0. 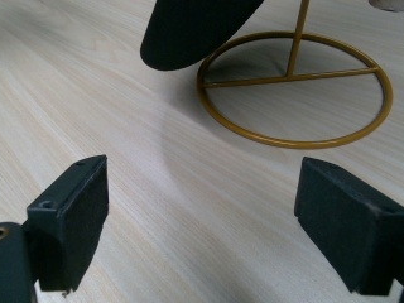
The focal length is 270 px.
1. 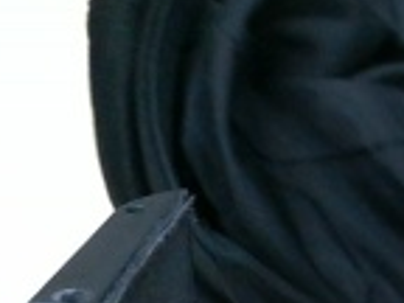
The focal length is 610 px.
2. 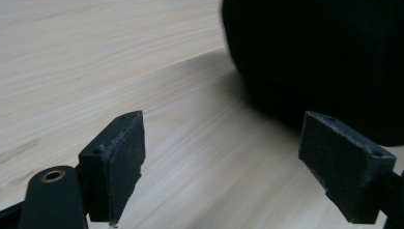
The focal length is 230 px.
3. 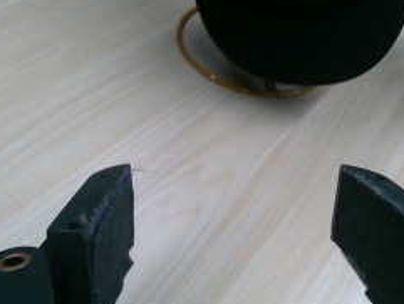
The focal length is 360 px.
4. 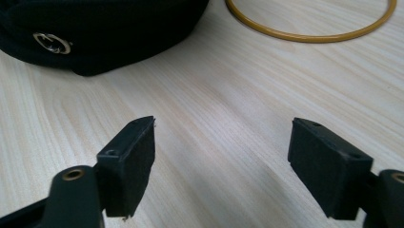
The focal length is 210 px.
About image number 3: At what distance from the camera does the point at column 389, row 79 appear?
~388 mm
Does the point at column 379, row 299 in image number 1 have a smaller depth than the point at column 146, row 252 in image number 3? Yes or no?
yes
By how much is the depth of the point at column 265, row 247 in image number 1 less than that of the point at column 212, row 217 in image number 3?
53 mm
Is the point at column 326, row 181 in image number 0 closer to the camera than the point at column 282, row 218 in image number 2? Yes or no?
yes
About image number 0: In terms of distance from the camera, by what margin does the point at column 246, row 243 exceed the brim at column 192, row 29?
~26 mm
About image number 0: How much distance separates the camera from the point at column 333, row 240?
~84 mm
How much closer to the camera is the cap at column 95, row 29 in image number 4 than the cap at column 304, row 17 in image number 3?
112 mm
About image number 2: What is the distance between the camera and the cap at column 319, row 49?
~158 mm
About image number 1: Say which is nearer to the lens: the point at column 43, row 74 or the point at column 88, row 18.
the point at column 88, row 18
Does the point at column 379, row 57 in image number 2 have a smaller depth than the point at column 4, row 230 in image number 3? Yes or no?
yes
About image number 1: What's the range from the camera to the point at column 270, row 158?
~218 mm
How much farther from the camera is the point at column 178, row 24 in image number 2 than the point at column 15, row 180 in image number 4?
222 mm
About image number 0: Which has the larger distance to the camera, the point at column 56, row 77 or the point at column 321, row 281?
the point at column 56, row 77
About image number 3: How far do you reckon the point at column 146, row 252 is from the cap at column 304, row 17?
~193 mm
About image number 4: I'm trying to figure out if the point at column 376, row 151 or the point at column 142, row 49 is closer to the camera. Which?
the point at column 376, row 151
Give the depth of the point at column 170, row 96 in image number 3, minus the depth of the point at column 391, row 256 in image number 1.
121 mm
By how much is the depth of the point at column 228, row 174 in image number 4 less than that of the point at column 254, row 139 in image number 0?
82 mm
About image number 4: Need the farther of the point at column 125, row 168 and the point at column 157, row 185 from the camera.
the point at column 157, row 185
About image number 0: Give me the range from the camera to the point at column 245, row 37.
~290 mm
